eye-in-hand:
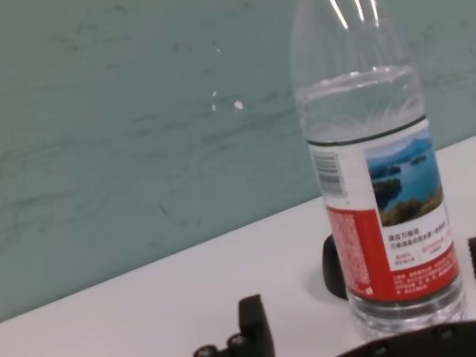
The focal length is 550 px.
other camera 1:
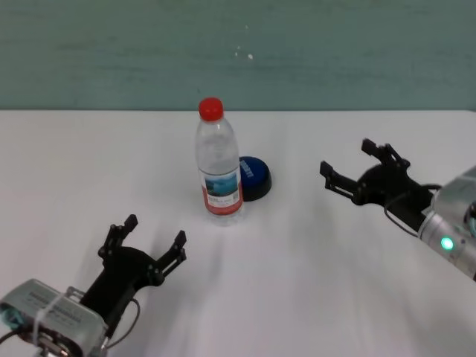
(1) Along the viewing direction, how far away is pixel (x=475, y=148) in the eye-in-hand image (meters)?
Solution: 0.633 metres.
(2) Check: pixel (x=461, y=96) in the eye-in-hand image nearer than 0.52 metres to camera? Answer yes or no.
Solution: No.
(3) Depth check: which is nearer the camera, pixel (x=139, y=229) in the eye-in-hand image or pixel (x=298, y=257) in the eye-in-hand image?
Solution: Pixel (x=298, y=257) in the eye-in-hand image.
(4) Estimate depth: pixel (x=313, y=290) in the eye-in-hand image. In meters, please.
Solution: 0.409 metres.
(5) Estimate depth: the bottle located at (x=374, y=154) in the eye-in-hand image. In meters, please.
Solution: 0.268 metres.
